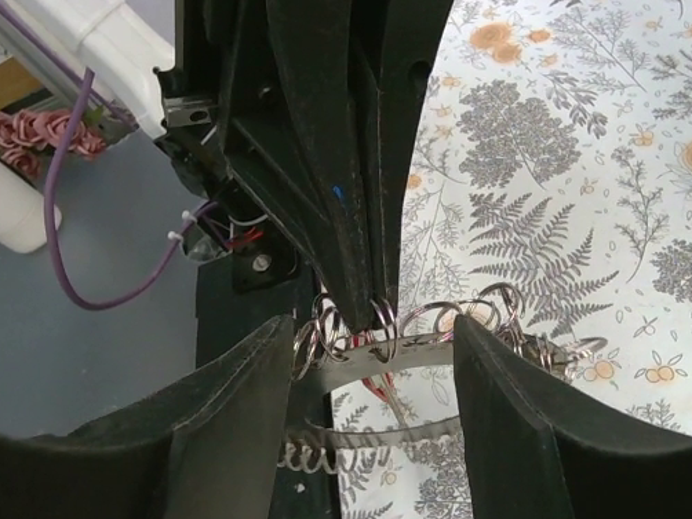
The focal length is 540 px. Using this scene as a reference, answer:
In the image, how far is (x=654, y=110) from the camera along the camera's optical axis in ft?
1.471

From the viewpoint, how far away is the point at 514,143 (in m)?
0.489

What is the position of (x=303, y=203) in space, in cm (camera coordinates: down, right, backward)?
(-1.8, -1.3, -17.3)

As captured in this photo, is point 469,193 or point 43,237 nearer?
point 469,193

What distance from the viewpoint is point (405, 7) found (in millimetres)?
134

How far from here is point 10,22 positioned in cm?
66.3

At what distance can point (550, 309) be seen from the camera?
15.27 inches

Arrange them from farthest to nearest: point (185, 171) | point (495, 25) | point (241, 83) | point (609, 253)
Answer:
point (495, 25)
point (185, 171)
point (609, 253)
point (241, 83)

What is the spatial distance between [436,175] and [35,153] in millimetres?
598

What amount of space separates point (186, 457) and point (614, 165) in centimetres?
44.9

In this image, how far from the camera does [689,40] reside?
475mm

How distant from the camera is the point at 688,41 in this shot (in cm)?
47.5

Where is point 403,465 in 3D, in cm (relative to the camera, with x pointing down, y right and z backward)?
(14.2, 3.9, -36.9)

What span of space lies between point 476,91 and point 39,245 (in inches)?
22.36

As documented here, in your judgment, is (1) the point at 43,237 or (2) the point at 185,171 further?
(1) the point at 43,237

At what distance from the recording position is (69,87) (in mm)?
733

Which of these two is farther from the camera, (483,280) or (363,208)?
(483,280)

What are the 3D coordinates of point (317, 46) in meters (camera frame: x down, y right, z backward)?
(-0.052, -0.007, -0.131)

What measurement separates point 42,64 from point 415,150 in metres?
0.506

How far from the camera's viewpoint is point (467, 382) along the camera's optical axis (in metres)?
0.120

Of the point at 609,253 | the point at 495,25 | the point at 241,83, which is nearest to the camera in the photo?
the point at 241,83

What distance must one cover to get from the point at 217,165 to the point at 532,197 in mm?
267

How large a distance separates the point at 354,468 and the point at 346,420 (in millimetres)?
36
